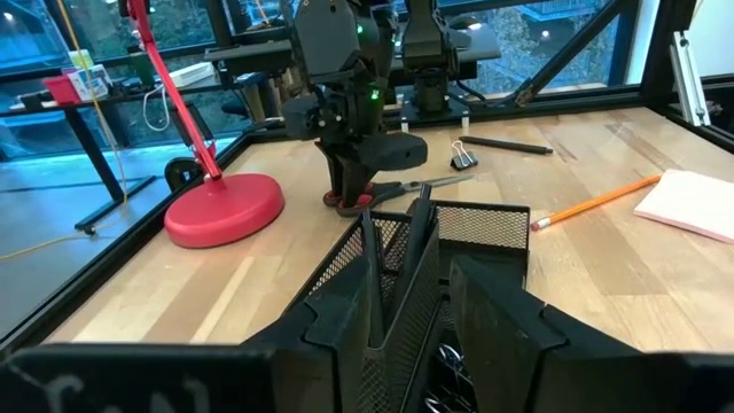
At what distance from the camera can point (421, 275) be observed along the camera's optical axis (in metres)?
0.21

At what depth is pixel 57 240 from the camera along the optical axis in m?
2.29

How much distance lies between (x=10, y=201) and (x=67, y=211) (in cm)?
81.6

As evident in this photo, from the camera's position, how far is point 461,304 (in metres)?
0.09

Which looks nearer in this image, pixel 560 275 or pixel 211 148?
pixel 560 275

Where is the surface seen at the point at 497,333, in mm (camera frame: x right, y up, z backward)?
(25, -24, -73)

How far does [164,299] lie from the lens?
1.156 ft

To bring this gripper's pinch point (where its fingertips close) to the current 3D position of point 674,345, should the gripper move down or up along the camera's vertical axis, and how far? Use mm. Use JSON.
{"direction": "down", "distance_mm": 69}

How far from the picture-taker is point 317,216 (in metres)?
0.45

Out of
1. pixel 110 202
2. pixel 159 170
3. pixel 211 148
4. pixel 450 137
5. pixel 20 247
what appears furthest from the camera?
pixel 159 170

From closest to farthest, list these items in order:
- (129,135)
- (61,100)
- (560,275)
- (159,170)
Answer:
(560,275), (61,100), (159,170), (129,135)

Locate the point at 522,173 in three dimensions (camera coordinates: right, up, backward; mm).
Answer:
(193, 47, -471)

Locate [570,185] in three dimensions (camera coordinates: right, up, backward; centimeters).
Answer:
(23.4, 3.0, -43.1)

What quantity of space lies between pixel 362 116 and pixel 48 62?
381.6 cm

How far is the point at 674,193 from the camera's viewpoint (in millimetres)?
361

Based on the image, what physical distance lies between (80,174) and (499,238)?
3.94 meters

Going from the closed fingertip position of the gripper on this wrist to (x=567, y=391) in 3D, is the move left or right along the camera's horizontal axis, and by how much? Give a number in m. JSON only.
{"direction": "right", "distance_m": 0.018}

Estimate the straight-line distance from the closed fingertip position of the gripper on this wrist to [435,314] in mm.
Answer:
151

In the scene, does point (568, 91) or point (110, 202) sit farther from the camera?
point (110, 202)

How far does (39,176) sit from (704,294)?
4.52 m

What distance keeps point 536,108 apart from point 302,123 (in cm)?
45.9

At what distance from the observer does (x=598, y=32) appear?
0.56 m

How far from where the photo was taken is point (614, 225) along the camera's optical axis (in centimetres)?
35.4

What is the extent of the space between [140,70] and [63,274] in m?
1.18

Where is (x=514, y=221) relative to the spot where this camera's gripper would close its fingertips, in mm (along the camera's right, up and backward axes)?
(115, 9, -211)

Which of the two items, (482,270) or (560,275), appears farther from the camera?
(560,275)

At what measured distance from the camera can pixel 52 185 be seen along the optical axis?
3.13 metres
